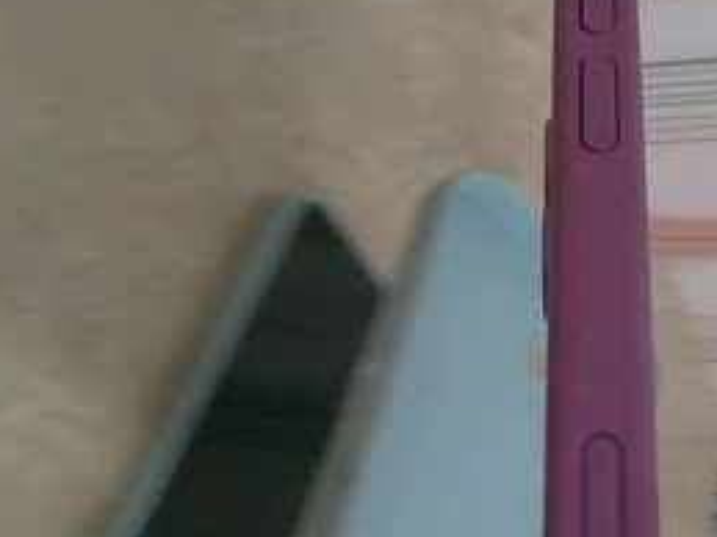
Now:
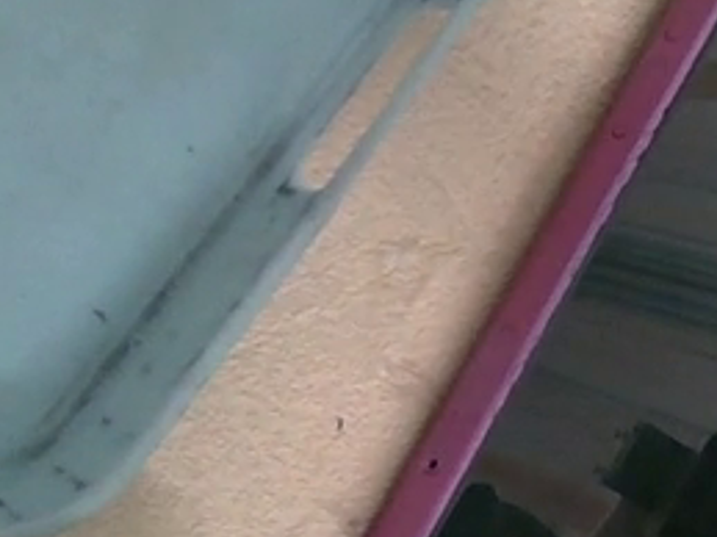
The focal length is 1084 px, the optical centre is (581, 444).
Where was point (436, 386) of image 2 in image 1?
out of view
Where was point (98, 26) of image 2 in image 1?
out of view
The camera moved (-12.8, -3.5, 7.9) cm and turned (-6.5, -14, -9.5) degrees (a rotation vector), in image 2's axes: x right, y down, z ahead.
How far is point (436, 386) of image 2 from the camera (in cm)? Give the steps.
Match in image 1: out of view, so can't triangulate
Depth ≈ 12.4 cm
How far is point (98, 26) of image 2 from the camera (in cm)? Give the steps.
Match in image 1: out of view, so can't triangulate
Depth ≈ 8.1 cm
